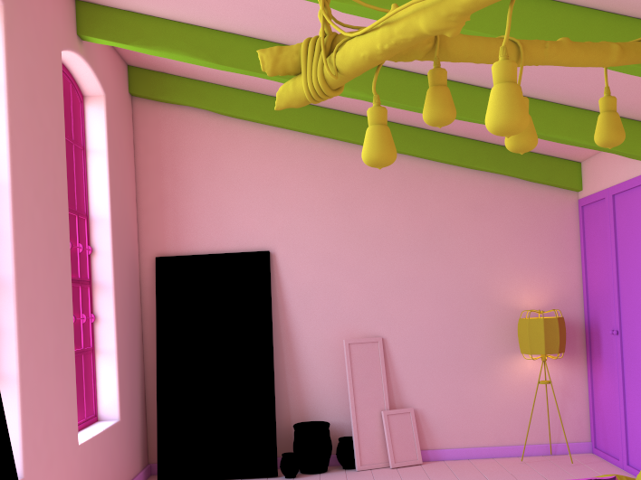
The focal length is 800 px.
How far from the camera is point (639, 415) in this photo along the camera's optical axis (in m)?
6.82

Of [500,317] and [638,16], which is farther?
[500,317]

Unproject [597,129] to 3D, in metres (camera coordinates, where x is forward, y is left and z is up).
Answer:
(2.77, -0.95, 0.38)

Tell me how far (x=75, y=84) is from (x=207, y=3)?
5.76 ft

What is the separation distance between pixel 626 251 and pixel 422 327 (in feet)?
6.95

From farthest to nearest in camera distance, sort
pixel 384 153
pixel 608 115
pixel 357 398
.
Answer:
pixel 357 398
pixel 608 115
pixel 384 153

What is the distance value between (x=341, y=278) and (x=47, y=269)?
346 cm

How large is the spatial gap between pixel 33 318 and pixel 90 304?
80.9 inches

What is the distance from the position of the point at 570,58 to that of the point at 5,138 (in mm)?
3458

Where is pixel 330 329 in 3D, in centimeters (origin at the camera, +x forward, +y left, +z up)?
(809, -11, -91)

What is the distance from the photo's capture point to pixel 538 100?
638 cm

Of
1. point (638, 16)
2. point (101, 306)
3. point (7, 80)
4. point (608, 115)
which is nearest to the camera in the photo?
point (608, 115)

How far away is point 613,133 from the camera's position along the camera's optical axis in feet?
8.96

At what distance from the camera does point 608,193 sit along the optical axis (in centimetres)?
735

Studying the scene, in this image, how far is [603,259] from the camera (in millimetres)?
7595

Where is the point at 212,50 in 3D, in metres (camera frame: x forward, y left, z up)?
(6.40, 0.85, 1.49)

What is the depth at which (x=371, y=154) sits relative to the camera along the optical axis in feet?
7.50

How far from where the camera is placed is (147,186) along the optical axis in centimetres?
819

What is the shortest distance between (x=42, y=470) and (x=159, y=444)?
8.88 feet

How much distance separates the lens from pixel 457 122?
760 centimetres

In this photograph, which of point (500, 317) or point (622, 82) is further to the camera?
point (500, 317)

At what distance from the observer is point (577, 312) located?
8115 mm
